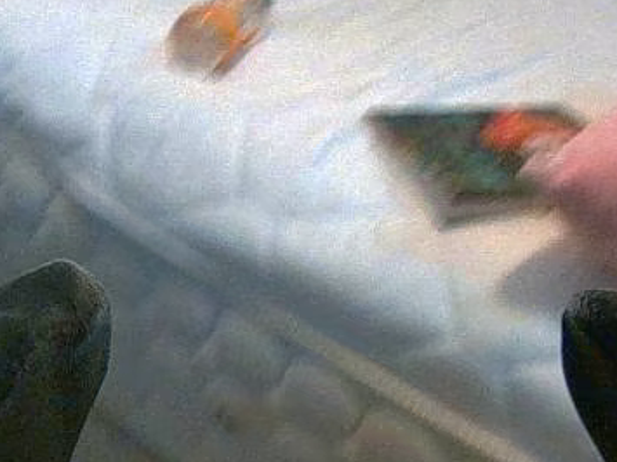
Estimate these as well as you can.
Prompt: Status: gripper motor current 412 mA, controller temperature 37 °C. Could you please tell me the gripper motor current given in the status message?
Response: 412 mA

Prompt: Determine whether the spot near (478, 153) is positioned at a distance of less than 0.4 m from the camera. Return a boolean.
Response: false

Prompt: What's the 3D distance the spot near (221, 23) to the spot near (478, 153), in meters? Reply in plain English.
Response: It comes to 0.254 m.

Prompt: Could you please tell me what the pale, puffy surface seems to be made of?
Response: Padded or quilted fabric

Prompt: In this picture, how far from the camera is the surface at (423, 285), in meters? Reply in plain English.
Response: Close to 0.448 m.

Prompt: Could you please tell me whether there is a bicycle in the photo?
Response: No, there is no bicycle in the photo.

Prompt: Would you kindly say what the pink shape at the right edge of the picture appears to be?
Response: It appears to be part of a person's hand.

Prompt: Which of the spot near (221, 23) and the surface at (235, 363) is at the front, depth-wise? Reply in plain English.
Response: It looks like the surface at (235, 363) is nearer.

